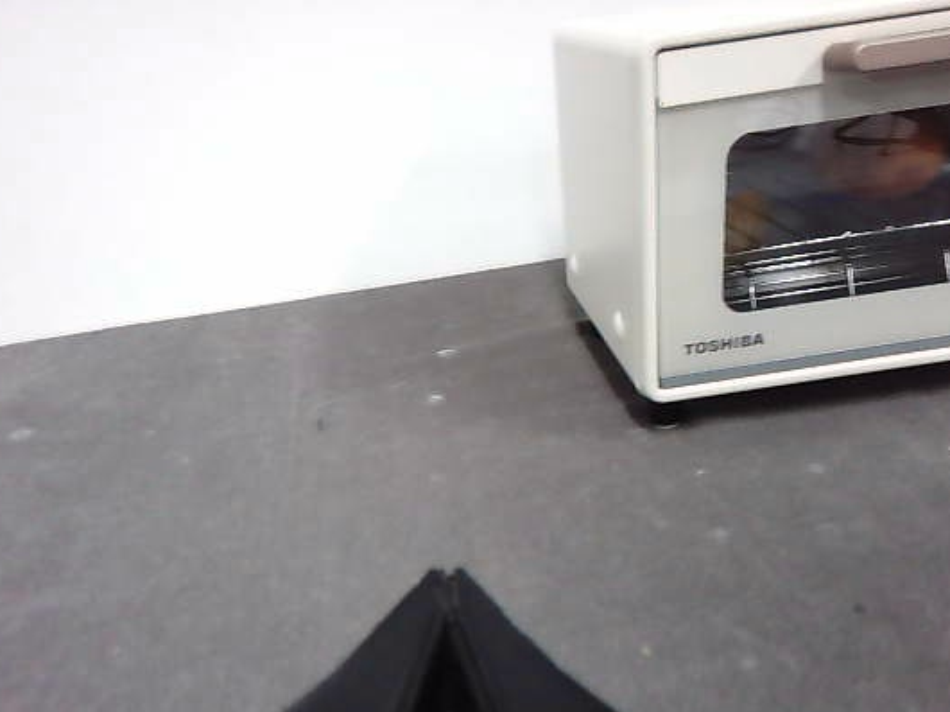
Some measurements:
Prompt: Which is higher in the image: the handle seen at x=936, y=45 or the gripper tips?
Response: the handle seen at x=936, y=45

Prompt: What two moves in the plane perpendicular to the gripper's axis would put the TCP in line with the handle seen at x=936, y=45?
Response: right 0.198 meters, up 0.102 meters

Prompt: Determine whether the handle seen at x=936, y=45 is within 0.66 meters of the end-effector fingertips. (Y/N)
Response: Y

